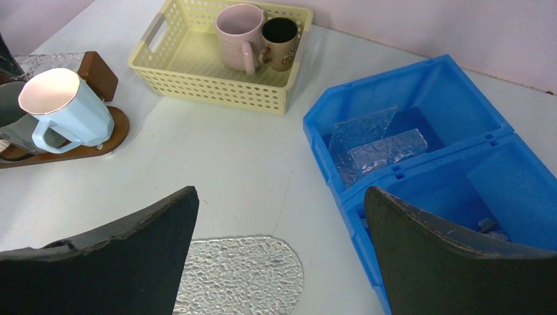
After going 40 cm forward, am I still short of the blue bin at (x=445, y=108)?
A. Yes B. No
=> B. No
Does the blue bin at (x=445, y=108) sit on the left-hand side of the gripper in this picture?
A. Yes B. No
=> B. No
